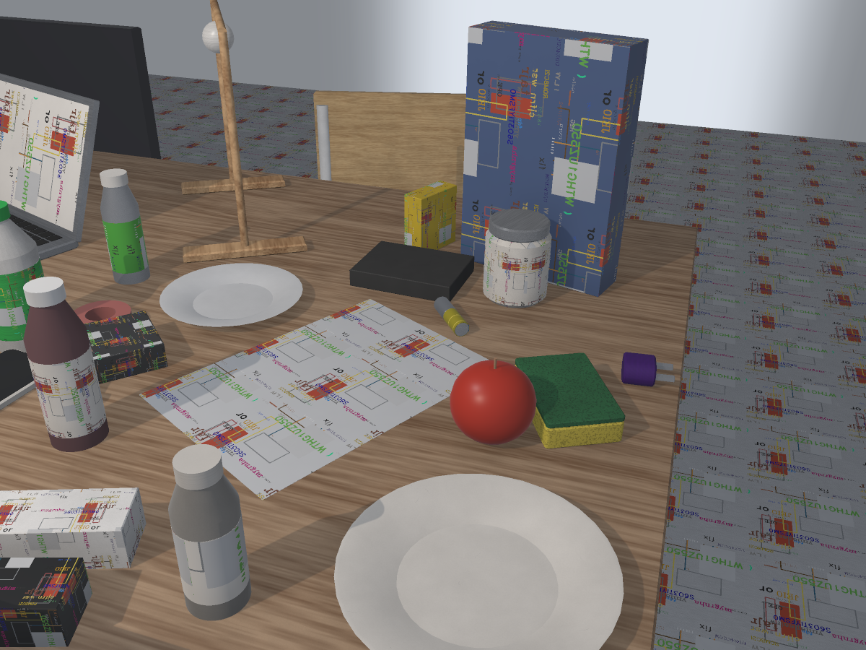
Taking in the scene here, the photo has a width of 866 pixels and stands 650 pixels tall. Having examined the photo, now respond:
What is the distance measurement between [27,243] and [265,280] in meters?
0.269

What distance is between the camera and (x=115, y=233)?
0.965m

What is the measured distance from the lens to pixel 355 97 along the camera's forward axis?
1.958 metres

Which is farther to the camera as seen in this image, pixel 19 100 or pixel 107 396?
pixel 19 100

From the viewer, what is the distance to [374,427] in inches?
29.48

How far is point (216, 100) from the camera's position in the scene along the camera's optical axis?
206.96 inches

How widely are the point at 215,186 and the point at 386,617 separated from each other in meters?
0.898

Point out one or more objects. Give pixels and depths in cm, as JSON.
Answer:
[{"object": "battery", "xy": [451, 316], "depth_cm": 90.4}, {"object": "bottle", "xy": [123, 229], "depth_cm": 96.4}]

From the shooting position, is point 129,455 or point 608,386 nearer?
point 129,455

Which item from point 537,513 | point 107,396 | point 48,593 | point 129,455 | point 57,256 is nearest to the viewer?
point 48,593

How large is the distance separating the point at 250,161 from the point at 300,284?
3.398m

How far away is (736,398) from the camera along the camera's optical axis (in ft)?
7.708

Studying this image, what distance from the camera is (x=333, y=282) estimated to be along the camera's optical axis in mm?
1011

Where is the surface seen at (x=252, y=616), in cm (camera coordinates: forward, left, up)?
(55.9, 12.4, -20.0)

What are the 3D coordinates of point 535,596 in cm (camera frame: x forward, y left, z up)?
(57.3, -7.3, -19.1)

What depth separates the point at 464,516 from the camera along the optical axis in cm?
63.9

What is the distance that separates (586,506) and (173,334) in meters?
0.492

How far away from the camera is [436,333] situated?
90.4cm
